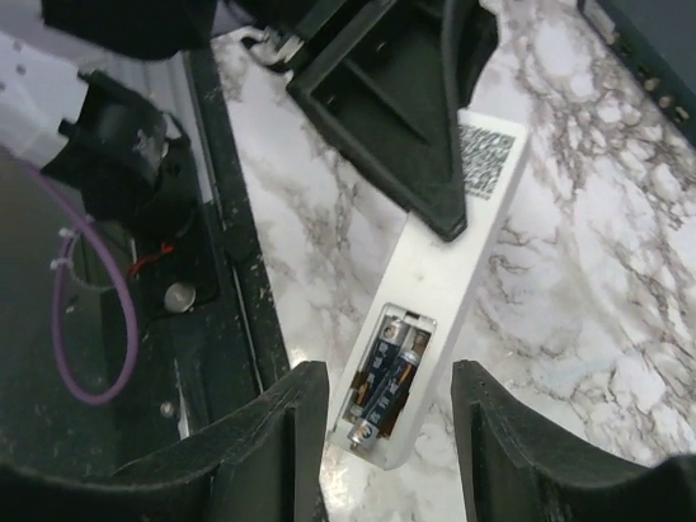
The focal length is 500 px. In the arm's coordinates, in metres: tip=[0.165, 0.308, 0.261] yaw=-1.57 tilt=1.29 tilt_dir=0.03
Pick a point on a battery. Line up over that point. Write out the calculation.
Battery: pixel (385, 349)
Where the gripper would land: (406, 408)
Gap right in the picture: about -0.007 m
Gap up in the picture: about 0.023 m
Picture right, in the arm's axes = (cos(yaw), sin(yaw)) = (cos(-1.57), sin(-1.57)) = (0.001, -1.000)
Picture up, in the arm's axes = (-sin(yaw), cos(yaw)) = (1.000, 0.001)
Move = gap right * picture right + gap up * picture up = -0.007 * (0.001, -1.000) + 0.023 * (1.000, 0.001) = (0.023, 0.007) m
Goal = tip + move = (0.165, 0.308) + (0.023, 0.007) = (0.188, 0.315) m
Length of the move = sqrt(0.023^2 + 0.007^2) = 0.024 m
Lined up to begin with (within 0.02 m)? 0.024 >= 0.02, so no
